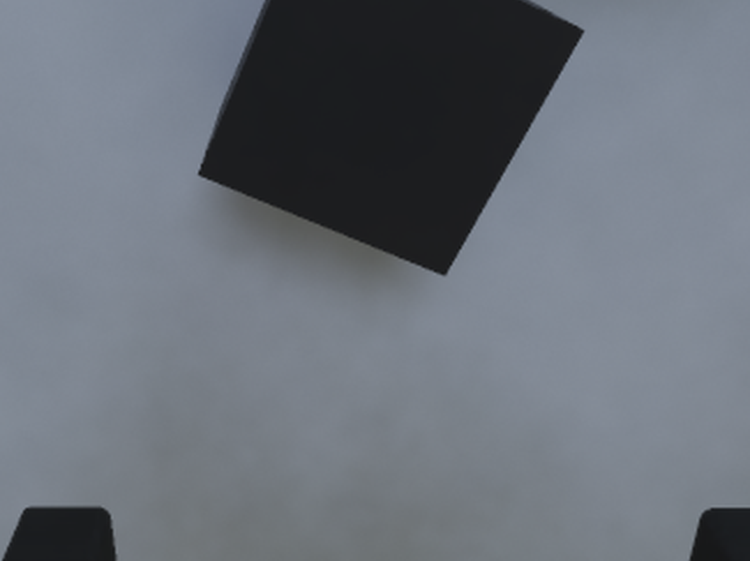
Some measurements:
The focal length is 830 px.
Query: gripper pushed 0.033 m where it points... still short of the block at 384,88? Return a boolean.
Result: True
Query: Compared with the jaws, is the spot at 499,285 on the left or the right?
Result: Right.
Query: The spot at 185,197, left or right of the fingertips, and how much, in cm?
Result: Left 4 cm.
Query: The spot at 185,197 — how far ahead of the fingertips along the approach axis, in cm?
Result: 13 cm.
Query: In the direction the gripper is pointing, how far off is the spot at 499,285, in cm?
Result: 13 cm.
